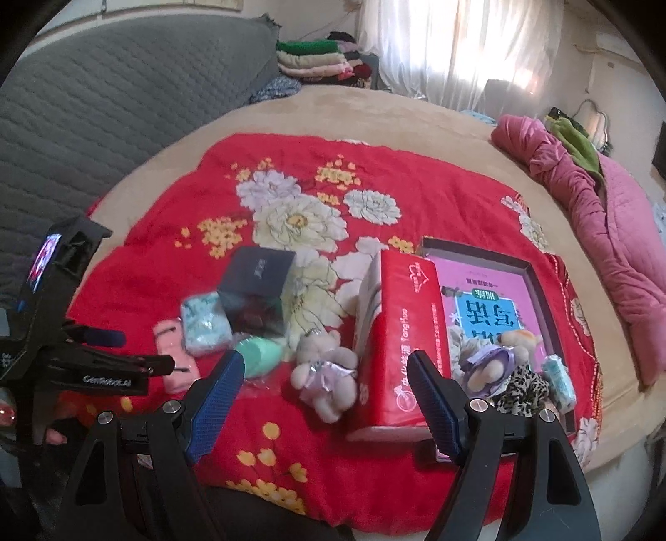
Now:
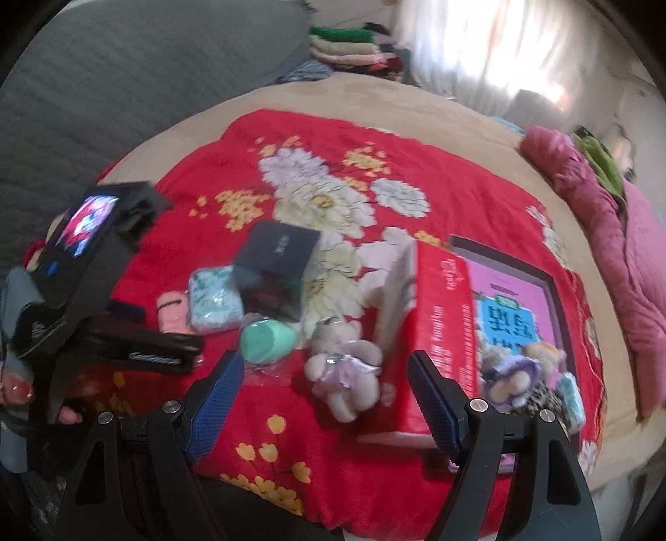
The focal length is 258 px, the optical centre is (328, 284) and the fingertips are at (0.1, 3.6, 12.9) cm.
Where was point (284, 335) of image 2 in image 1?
[270, 350]
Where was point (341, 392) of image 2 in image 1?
[324, 396]
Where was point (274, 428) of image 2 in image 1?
[270, 434]
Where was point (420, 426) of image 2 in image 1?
[393, 419]
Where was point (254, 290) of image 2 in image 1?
[240, 311]
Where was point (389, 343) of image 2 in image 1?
[363, 347]
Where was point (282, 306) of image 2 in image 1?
[267, 324]
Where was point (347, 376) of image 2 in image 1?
[327, 381]
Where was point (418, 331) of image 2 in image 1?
[387, 334]
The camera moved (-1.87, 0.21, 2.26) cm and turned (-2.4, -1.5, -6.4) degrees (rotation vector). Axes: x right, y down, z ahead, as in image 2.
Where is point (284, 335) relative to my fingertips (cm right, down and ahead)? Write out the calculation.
In image 1: (270, 350)
Lens distortion: too large to triangulate
Estimated depth ≈ 23.2 cm
Right of the camera = (x - centre x) × depth / focal length = (284 - 328) × 23.2 / 258 = -4.0 cm
Down from the camera = (y - centre y) × depth / focal length = (335 - 284) × 23.2 / 258 = 4.6 cm
Offset = (right, down, depth) - fingertips = (-4.0, 4.6, 23.2) - (0.1, 3.6, 12.9) = (-4.1, 1.0, 10.3) cm
Would the fingertips close on that exact spot? no
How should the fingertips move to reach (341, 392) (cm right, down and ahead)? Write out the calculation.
In image 1: (324, 396)
Lens distortion: too large to triangulate
Estimated depth ≈ 19.1 cm
Right of the camera ≈ 1.0 cm
Down from the camera ≈ 8.5 cm
Offset = (right, down, depth) - fingertips = (1.0, 8.5, 19.1) - (0.1, 3.6, 12.9) = (0.9, 4.9, 6.2) cm
Would the fingertips close on that exact spot? no
